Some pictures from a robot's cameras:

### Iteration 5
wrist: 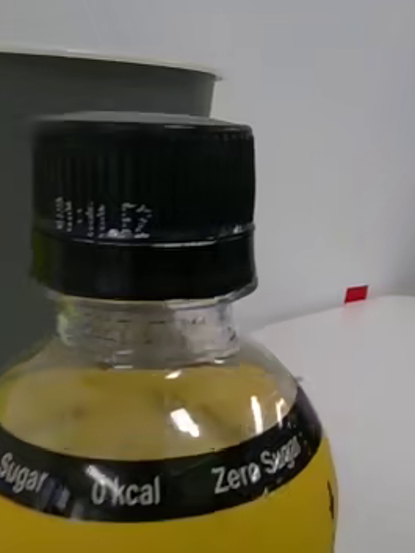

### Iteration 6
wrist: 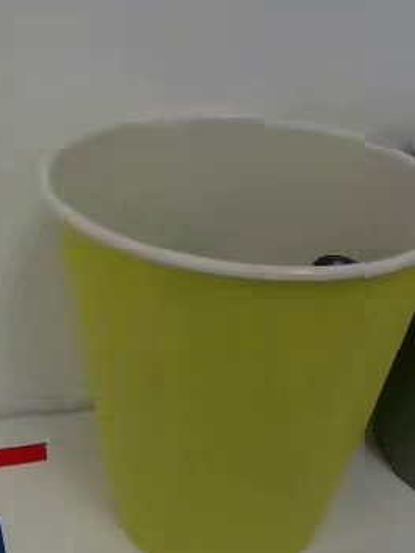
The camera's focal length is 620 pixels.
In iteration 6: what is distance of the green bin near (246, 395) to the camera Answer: 10.9 inches.
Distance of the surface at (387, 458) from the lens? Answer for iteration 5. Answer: 15.3 inches.
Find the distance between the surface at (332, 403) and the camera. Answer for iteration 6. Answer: 11.6 inches.
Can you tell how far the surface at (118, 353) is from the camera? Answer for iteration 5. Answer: 3.3 inches.
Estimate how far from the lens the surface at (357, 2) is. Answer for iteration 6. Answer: 15.1 inches.
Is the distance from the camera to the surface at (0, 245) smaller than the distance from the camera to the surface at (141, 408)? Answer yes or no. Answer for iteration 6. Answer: No.
